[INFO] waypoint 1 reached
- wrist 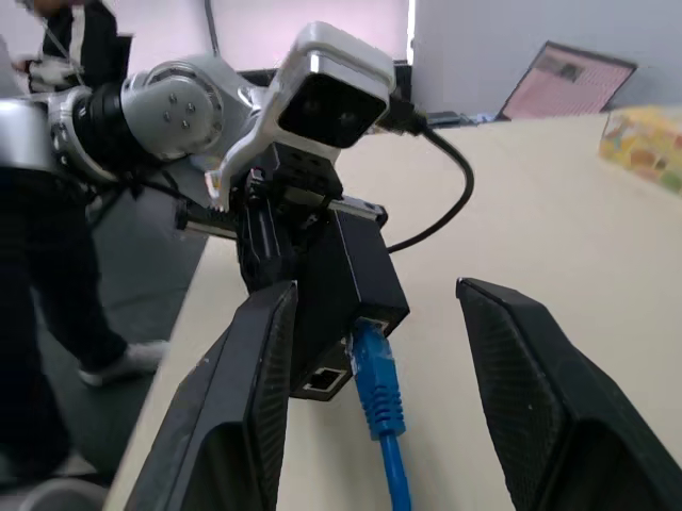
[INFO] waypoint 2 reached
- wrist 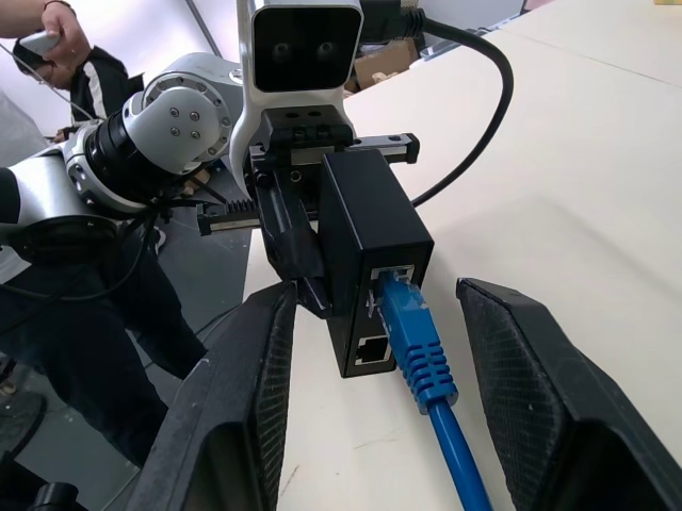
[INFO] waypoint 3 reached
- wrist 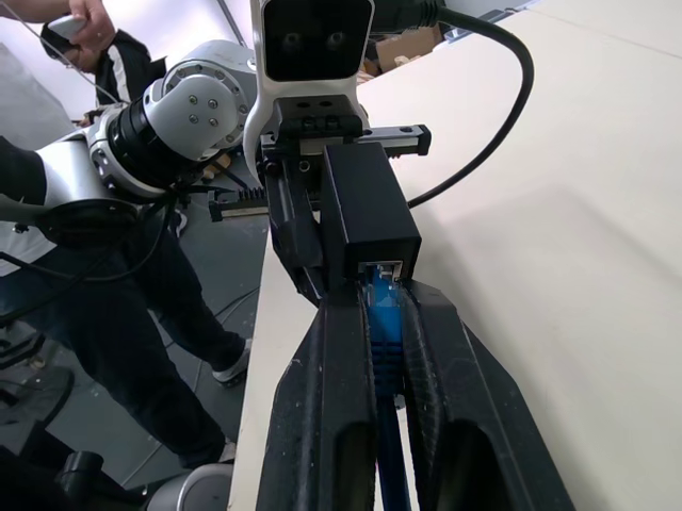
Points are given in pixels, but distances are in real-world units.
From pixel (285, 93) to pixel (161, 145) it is 136 mm.
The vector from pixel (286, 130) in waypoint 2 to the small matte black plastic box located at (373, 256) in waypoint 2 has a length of 76 mm.
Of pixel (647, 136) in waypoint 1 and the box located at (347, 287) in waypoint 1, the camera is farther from pixel (647, 136) in waypoint 1.
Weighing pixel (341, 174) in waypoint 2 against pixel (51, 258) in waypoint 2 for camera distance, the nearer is pixel (341, 174) in waypoint 2.
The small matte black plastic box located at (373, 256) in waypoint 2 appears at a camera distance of 108 mm.
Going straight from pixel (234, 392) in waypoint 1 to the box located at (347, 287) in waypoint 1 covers 72 mm.
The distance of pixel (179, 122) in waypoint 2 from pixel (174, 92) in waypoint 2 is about 17 mm.
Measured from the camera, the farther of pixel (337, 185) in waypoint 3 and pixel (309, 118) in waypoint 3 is pixel (309, 118) in waypoint 3.
